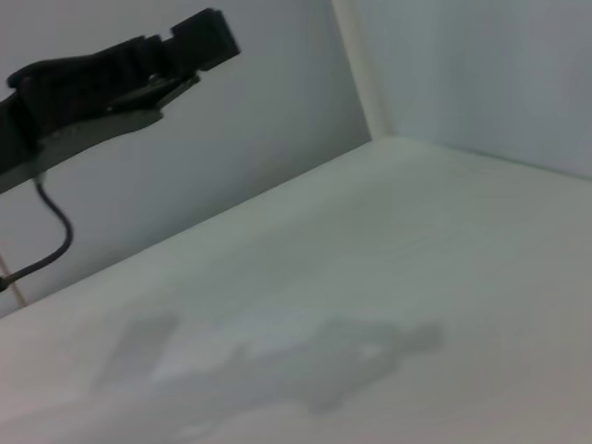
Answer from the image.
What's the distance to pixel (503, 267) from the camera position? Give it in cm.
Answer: 50.0 centimetres.
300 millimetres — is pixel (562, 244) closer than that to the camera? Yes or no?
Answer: no
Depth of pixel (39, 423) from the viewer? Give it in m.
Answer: Around 0.511 metres.
